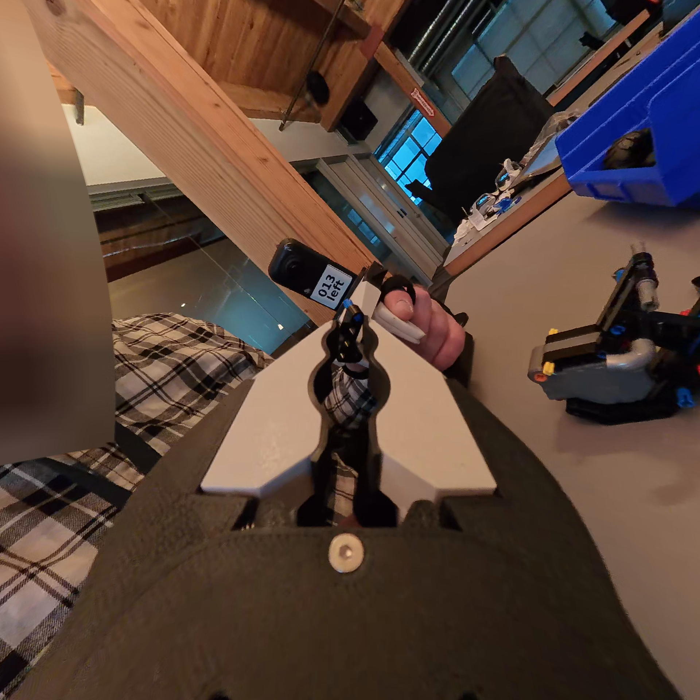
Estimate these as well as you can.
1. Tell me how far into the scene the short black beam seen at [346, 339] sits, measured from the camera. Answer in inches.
5.8 in.
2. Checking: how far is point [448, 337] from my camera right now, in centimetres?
26.0 cm.
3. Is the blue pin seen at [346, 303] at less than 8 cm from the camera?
No.
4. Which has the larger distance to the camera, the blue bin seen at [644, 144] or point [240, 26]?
Point [240, 26].
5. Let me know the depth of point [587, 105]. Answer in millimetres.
892 mm.
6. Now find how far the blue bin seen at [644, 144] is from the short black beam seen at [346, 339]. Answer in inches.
16.2 in.
